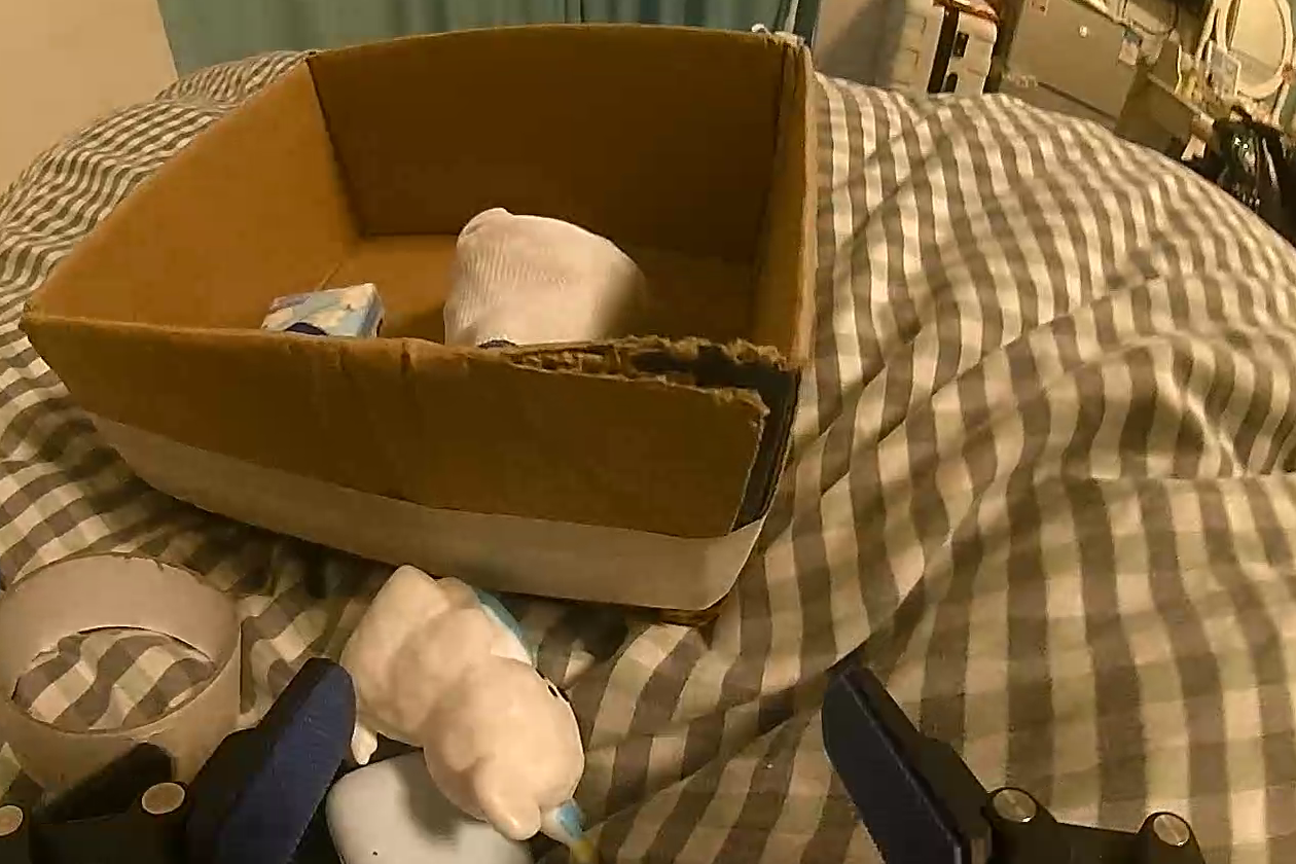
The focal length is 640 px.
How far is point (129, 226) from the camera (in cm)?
16.3
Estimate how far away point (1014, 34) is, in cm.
104.9
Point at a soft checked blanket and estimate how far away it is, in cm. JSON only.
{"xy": [1055, 421], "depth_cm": 14.2}
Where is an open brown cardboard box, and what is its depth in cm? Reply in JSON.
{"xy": [428, 421], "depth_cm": 11.7}
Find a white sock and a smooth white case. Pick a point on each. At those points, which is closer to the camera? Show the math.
White sock: at (536, 282), depth: about 19.4 cm
Smooth white case: at (428, 853), depth: about 13.7 cm
Comparison: 13.7 < 19.4
Closer: smooth white case
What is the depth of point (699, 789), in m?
0.140
